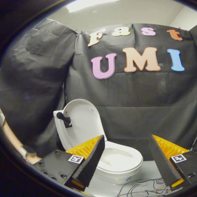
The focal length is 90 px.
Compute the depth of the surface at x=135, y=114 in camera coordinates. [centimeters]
I'd estimate 71.0 cm.

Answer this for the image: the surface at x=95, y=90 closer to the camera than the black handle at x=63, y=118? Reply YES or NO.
NO

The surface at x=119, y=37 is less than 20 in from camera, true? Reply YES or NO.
NO

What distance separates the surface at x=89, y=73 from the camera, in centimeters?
Somewhere near 95.9 cm.

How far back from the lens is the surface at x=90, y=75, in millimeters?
It's roughly 952 mm from the lens.

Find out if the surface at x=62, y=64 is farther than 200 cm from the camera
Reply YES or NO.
NO

